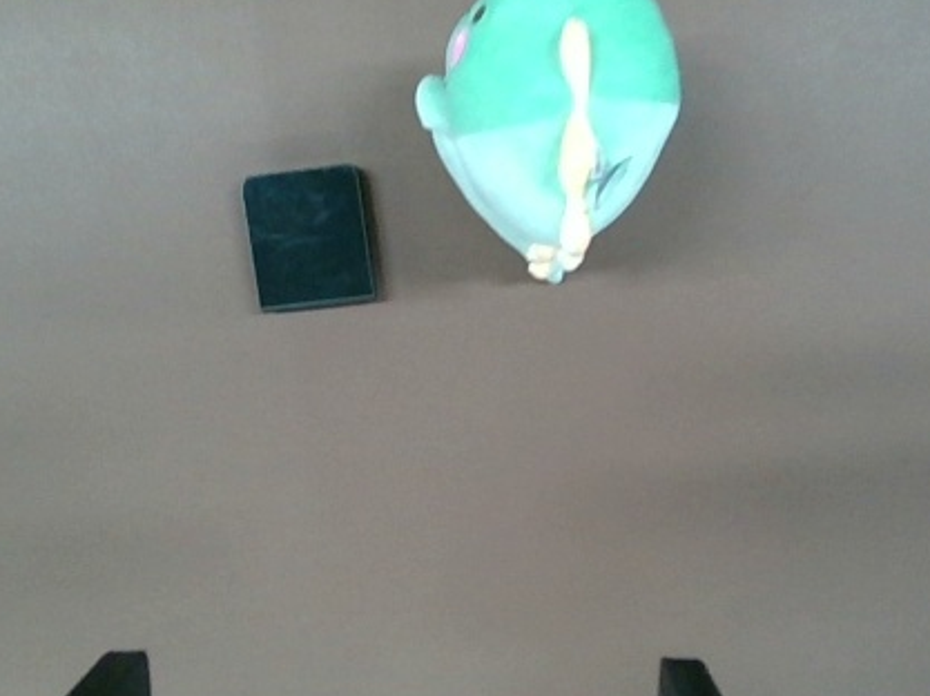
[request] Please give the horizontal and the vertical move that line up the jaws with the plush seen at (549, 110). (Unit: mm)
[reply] Right 45 mm and up 140 mm.
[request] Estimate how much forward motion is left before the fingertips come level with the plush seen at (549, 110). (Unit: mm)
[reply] 202 mm.
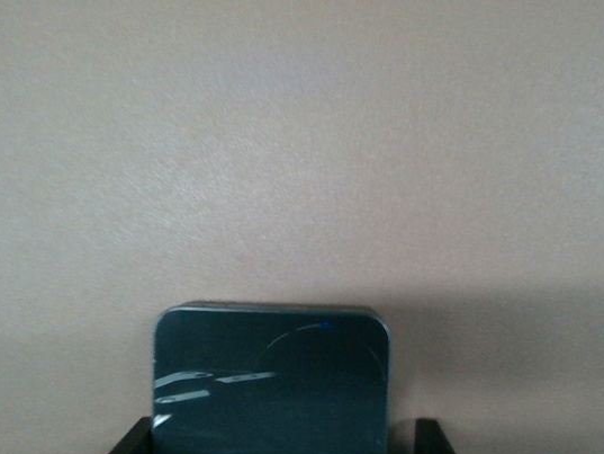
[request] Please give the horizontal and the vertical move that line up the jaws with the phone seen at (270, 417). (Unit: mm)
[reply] Left 5 mm and up 20 mm.
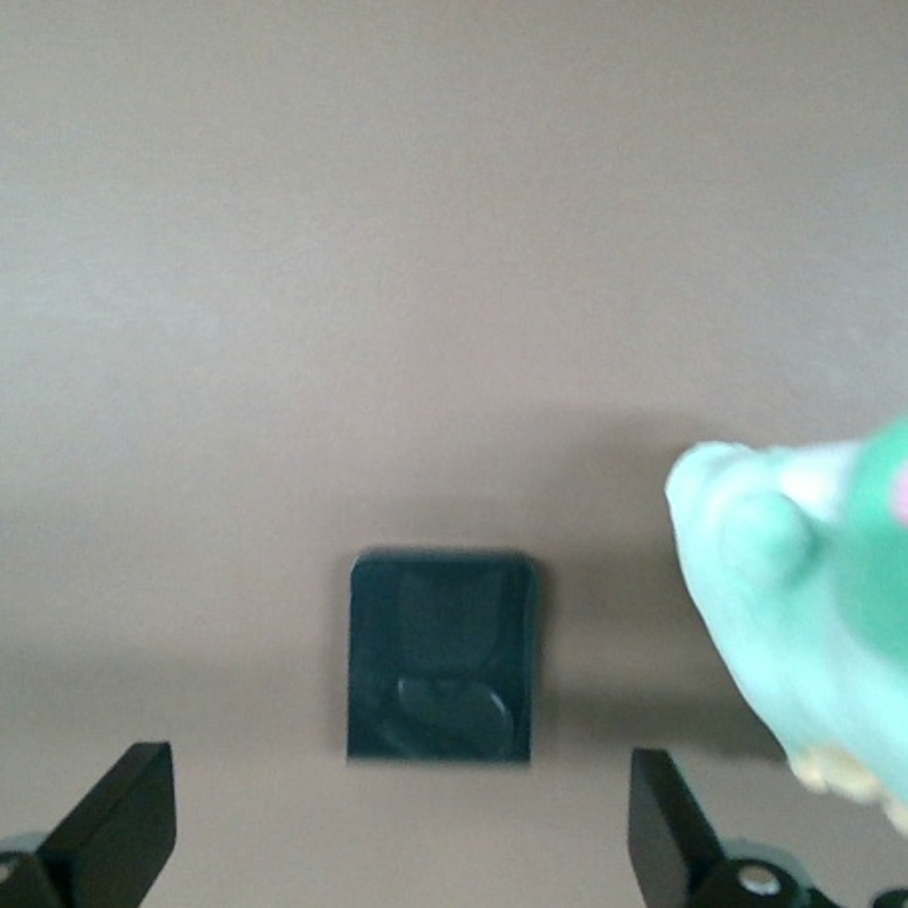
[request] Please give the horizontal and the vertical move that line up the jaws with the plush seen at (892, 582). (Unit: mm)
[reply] Right 104 mm and up 38 mm.
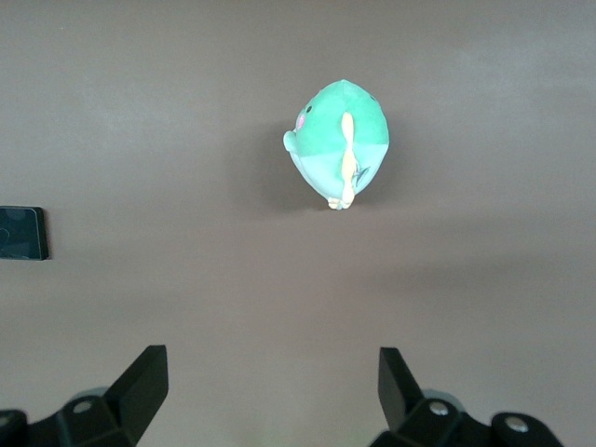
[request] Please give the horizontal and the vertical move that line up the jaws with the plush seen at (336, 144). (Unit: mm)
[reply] Right 50 mm and up 117 mm.
